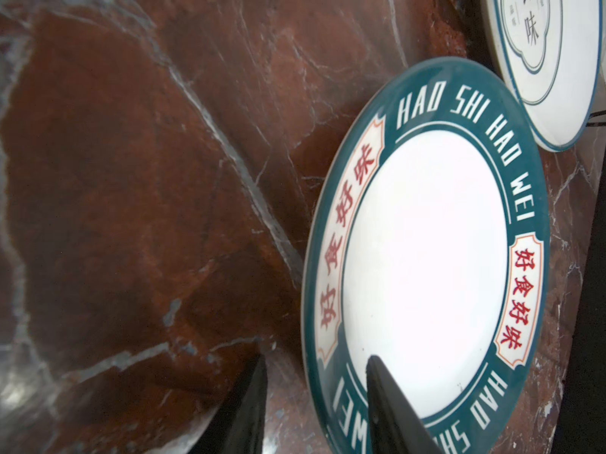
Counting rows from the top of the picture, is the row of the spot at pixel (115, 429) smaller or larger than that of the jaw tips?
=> Larger.
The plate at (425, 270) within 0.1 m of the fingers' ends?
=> Yes.
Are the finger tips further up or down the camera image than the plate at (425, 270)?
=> Down.
